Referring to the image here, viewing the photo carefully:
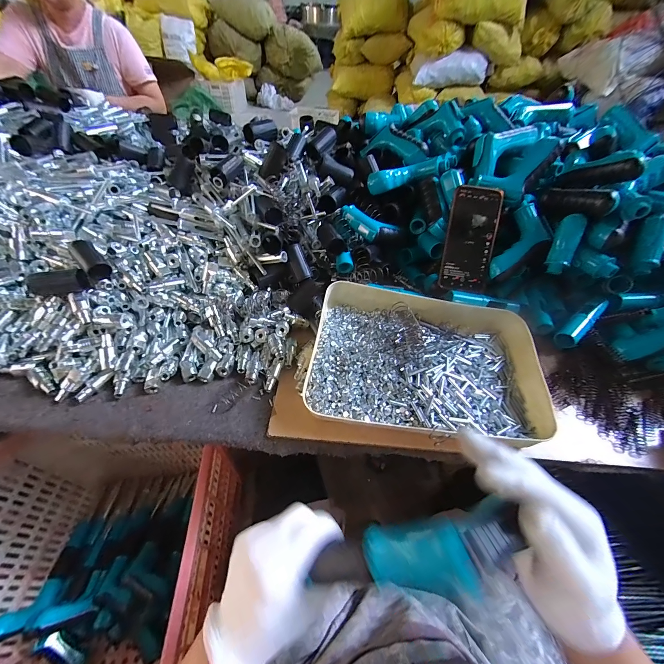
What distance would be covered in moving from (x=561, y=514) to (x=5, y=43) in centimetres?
202.8

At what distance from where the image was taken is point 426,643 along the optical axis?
302mm

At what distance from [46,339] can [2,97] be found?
0.650 meters

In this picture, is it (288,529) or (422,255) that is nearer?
(288,529)

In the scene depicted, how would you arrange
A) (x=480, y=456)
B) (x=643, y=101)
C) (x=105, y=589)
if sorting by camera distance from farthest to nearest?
(x=643, y=101) → (x=105, y=589) → (x=480, y=456)

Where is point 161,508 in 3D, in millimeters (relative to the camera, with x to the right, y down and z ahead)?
(-467, 485, 783)

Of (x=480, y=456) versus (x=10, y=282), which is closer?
(x=480, y=456)

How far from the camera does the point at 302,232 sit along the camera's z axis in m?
0.521

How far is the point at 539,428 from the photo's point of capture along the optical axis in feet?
1.220

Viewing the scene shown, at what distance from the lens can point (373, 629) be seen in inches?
14.26

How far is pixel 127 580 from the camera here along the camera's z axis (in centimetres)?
60.0

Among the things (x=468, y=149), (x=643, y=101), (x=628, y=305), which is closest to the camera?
(x=628, y=305)

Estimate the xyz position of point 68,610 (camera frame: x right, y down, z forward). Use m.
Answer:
(-0.539, 0.569, 0.583)

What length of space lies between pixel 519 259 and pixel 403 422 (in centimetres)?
33.5

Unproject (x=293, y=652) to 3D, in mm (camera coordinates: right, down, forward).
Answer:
(-46, 379, 337)

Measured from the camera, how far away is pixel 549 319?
0.479m

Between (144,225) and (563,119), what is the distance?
82.5cm

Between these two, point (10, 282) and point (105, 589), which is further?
point (105, 589)

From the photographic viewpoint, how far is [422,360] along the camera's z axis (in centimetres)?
40.5

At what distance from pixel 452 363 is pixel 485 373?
0.219 ft

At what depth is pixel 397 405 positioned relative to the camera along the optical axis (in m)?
0.370

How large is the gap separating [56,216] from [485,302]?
738 mm

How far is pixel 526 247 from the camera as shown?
459 millimetres
